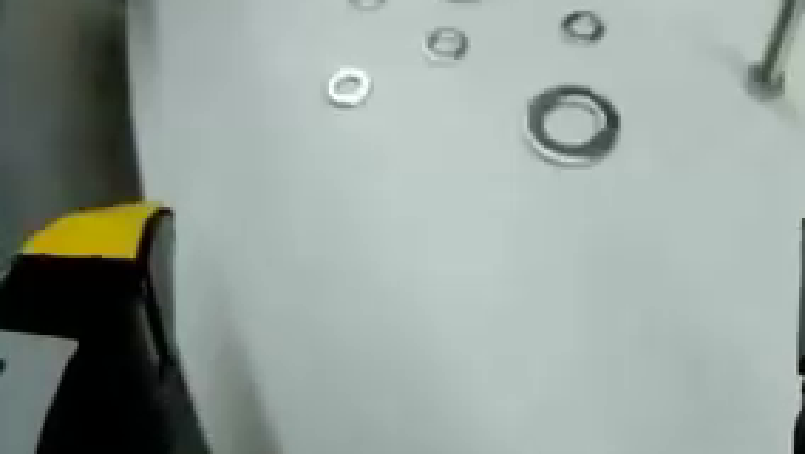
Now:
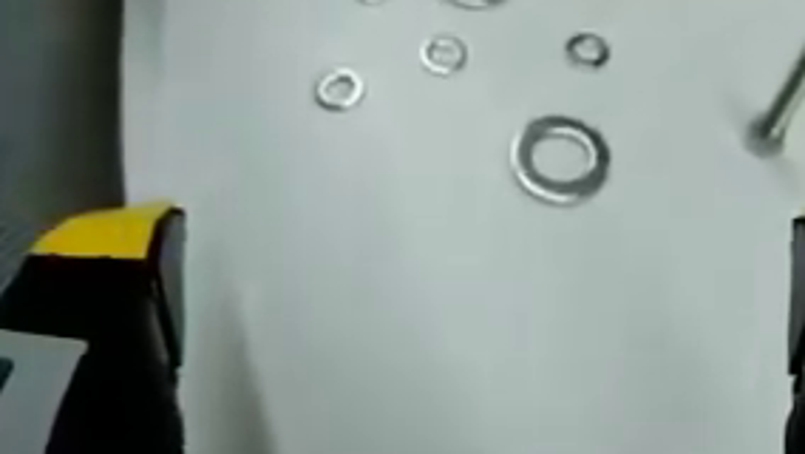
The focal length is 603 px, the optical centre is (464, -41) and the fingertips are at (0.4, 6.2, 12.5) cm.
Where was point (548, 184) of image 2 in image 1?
[561, 148]
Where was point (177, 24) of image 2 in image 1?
[175, 45]
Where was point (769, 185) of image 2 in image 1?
[774, 128]
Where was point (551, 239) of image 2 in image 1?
[566, 201]
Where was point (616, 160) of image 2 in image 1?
[623, 122]
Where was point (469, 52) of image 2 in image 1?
[468, 41]
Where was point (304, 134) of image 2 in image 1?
[313, 133]
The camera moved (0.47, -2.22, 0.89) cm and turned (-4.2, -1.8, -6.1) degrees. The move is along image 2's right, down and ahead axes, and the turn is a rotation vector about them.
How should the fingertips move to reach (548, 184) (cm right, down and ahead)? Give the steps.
In image 1: (561, 148)
Lens distortion: small
With the camera's turn undone = (561, 148) rotated by (4.2, 1.8, 6.1) degrees = (560, 111)
Disparity in y = 111 - 184 = -73 px
Pixels from centre = 111 - (-41) = 152 px
Depth = (focal length · move down - pixels from centre · move ahead) / disparity = (603 · (-2.22) - 152 · 0.89) / (-73) = (-1338.66 - 135.28) / (-73) = -1473.94 / (-73) = 20.2 cm
Right of the camera ≈ 3.0 cm
Down from the camera ≈ 8.0 cm
Offset = (right, down, depth) - fingertips = (3.0, 8.0, 20.2) - (0.4, 6.2, 12.5) = (2.6, 1.8, 7.7) cm
Is that point where the fingertips would close? no
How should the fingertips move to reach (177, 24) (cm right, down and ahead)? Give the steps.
In image 1: (175, 45)
Lens distortion: noticeable, but triangulation still works here
With the camera's turn undone = (175, 45) rotated by (4.2, 1.8, 6.1) degrees = (195, -30)
Disparity in y = -30 - 24 = -54 px
Pixels from centre = -30 - (-41) = 11 px
Depth = (focal length · move down - pixels from centre · move ahead) / disparity = (603 · (-2.22) - 11 · 0.89) / (-54) = (-1338.66 - 9.79) / (-54) = -1348.45 / (-54) = 25.0 cm
Right of the camera ≈ -13.0 cm
Down from the camera ≈ 2.9 cm
Offset = (right, down, depth) - fingertips = (-13.0, 2.9, 25.0) - (0.4, 6.2, 12.5) = (-13.4, -3.3, 12.5) cm
Is that point where the fingertips would close? no
